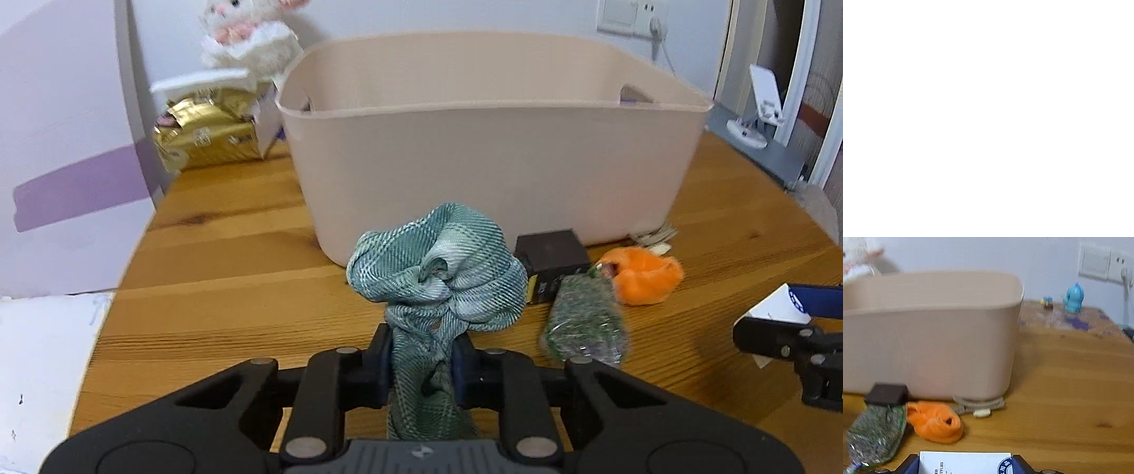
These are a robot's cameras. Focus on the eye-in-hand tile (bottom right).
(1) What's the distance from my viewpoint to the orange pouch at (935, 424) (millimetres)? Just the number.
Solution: 222
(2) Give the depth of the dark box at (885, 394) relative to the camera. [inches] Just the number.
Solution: 10.0
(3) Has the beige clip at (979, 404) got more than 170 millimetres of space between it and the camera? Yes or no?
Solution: yes
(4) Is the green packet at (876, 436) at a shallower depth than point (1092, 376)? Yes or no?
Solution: yes
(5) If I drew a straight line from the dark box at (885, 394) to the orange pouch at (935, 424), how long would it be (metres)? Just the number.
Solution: 0.074
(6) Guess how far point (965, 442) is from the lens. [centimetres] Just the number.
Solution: 23.7
